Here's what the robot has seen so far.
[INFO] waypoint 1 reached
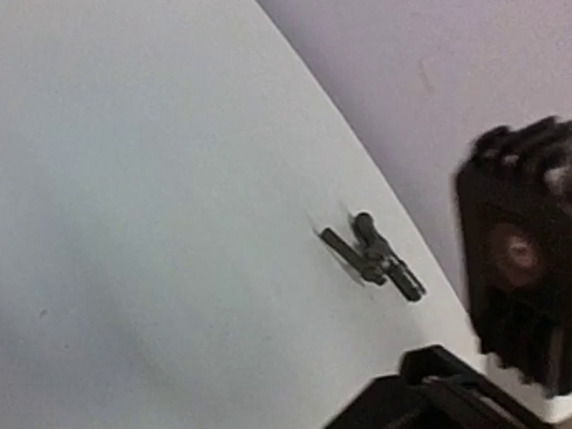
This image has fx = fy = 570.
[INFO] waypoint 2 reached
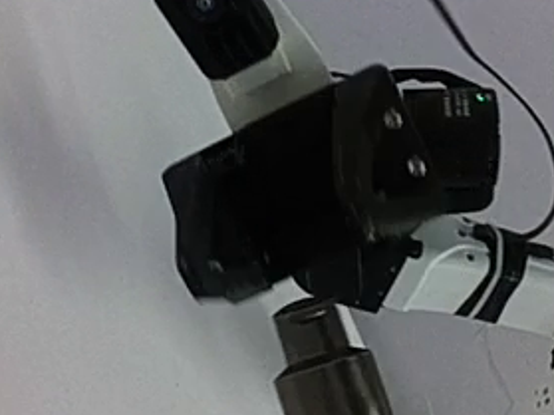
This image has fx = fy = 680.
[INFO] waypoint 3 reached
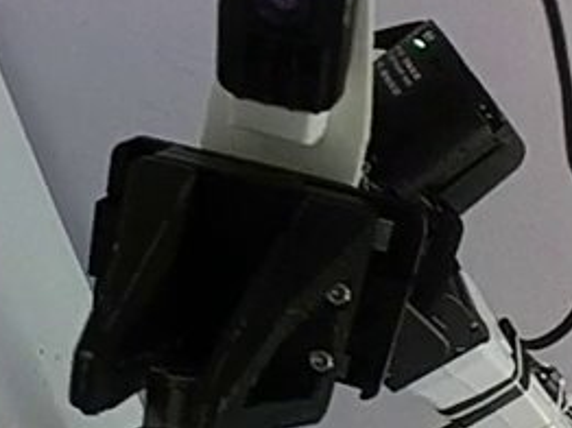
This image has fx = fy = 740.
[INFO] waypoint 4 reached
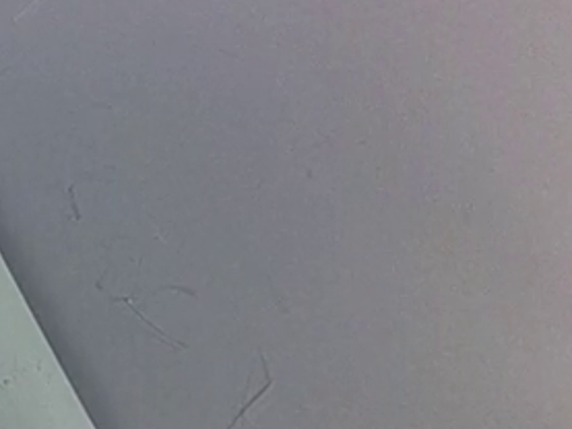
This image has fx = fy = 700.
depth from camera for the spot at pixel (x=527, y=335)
810 mm or so.

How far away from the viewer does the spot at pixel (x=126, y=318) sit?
It's 857 mm away.

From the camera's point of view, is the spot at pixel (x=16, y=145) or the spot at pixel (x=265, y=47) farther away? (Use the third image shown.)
The spot at pixel (x=16, y=145) is the farther one.

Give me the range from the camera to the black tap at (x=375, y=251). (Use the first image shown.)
About 552 mm.

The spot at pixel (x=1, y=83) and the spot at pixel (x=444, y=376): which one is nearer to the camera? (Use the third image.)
Closer: the spot at pixel (x=444, y=376)

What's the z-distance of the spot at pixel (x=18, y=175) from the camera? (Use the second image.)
I'd say 499 mm.

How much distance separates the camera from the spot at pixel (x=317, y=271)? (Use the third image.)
Depth: 194 mm.

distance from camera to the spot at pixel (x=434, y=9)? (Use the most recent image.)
I'd estimate 814 mm.

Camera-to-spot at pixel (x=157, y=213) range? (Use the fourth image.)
852 mm.

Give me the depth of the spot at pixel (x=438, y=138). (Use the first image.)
It's 682 mm away.

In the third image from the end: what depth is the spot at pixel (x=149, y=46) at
About 714 mm.

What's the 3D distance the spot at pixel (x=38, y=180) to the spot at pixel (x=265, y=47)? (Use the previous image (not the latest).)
roughly 705 mm

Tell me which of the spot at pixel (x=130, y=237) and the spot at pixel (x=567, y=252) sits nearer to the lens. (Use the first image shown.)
Going with the spot at pixel (x=567, y=252).

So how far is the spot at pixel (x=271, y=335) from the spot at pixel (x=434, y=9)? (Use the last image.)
I get 437 mm.

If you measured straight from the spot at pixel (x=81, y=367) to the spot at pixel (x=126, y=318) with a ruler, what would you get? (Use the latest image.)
Estimated: 93 mm.

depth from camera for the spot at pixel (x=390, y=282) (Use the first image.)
I'd estimate 577 mm.

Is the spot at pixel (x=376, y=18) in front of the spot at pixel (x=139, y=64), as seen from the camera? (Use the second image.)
No.

